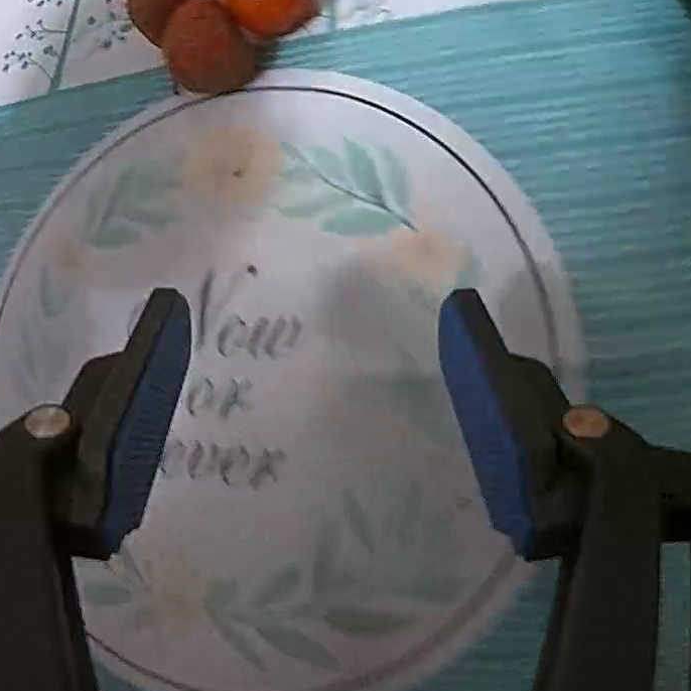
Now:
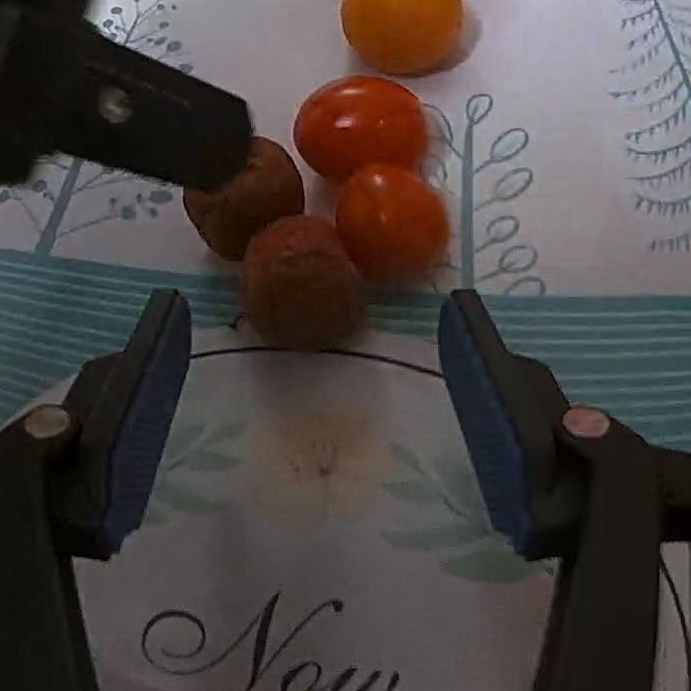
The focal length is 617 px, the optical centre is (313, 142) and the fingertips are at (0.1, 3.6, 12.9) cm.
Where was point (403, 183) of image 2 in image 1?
out of view
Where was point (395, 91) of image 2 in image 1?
out of view
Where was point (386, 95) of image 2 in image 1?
out of view
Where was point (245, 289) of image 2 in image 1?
[173, 65]
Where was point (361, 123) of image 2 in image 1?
out of view
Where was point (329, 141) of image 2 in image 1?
out of view
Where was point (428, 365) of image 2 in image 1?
[303, 85]
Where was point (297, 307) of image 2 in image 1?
[207, 67]
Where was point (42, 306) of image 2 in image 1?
[57, 124]
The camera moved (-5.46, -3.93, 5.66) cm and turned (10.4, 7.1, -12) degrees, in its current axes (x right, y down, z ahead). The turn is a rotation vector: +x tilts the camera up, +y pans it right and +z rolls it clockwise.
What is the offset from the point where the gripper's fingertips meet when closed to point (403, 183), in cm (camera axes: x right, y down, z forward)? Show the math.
Match in image 1: out of view, so can't triangulate
Depth: about 14.7 cm
Right of the camera = (x - centre x) * depth / focal length = (403 - 313) * 14.7 / 617 = 2.1 cm
Down from the camera = (y - centre y) * depth / focal length = (183 - 142) * 14.7 / 617 = 1.0 cm
From the fingertips = (right, down, depth) - fingertips = (2.1, 1.0, 14.7) - (0.1, 3.6, 12.9) = (2.0, -2.6, 1.8) cm
Between the fingers? no
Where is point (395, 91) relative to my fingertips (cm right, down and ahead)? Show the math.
Match in image 1: out of view, so can't triangulate
Depth: about 16.5 cm
Right of the camera = (x - centre x) * depth / focal length = (395 - 313) * 16.5 / 617 = 2.2 cm
Down from the camera = (y - centre y) * depth / focal length = (91 - 142) * 16.5 / 617 = -1.4 cm
From the fingertips = (right, down, depth) - fingertips = (2.2, -1.4, 16.5) - (0.1, 3.6, 12.9) = (2.1, -5.0, 3.6) cm
Between the fingers? no
